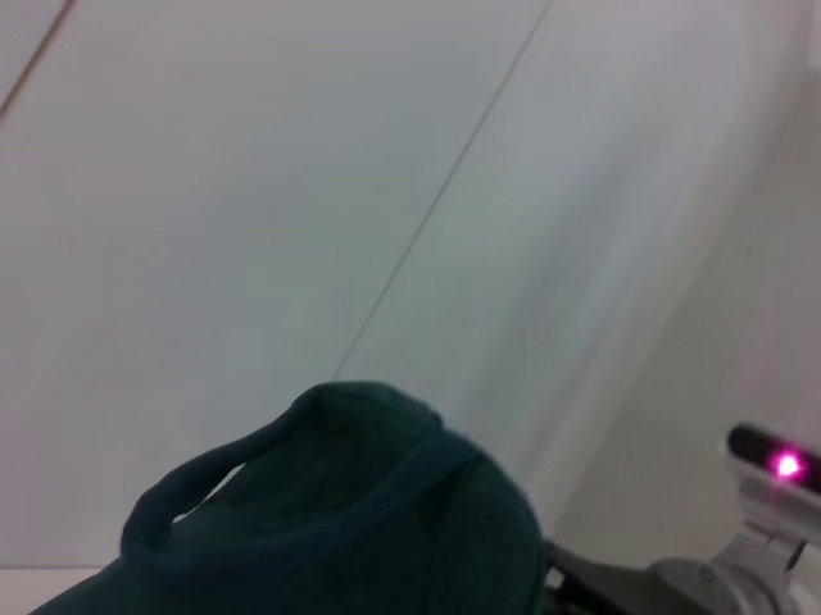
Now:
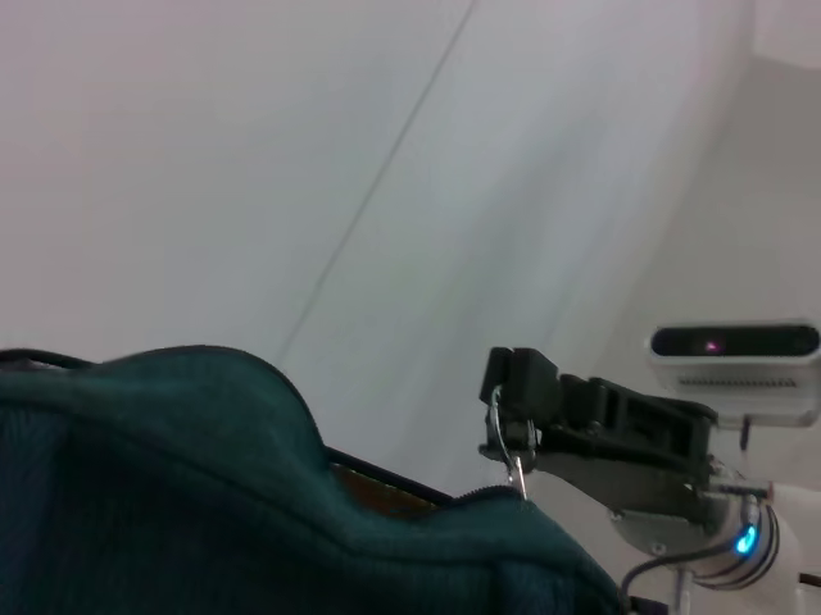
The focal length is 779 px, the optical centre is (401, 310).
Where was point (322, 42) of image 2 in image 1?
[383, 88]
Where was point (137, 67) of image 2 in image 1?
[217, 121]
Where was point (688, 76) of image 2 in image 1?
[738, 94]
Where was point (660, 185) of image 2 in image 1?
[707, 200]
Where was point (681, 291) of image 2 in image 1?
[727, 305]
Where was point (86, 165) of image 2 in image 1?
[169, 211]
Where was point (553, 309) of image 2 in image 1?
[596, 324]
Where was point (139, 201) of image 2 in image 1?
[214, 241]
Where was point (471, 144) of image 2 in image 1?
[520, 171]
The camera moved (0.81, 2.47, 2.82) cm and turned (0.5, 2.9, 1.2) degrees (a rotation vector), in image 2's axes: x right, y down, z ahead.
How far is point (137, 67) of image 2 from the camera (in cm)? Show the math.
Same point in image 1: (217, 121)
Lens distortion: small
With the camera's turn undone = (217, 121) rotated by (-0.5, -2.9, -1.2) degrees = (171, 130)
Parallax in y = 130 - 67 = 63 px
Pixels from centre = 130 - 310 = -180 px
Depth = (focal length × move down - pixels from centre × move ahead) / parallax = (779 × 2.47 - (-180) × 2.82) / 63 = (1924.13 - (-507.6)) / 63 = 2431.73 / 63 = 38.6 cm
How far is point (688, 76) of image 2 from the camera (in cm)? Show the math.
Same point in image 1: (738, 94)
Lens distortion: small
With the camera's turn undone = (738, 94) rotated by (-0.5, -2.9, -1.2) degrees = (687, 99)
Parallax in y = 99 - 76 = 23 px
Pixels from centre = 99 - 310 = -211 px
Depth = (focal length × move down - pixels from centre × move ahead) / parallax = (779 × 2.47 - (-211) × 2.82) / 23 = (1924.13 - (-595.02)) / 23 = 2519.15 / 23 = 109.5 cm
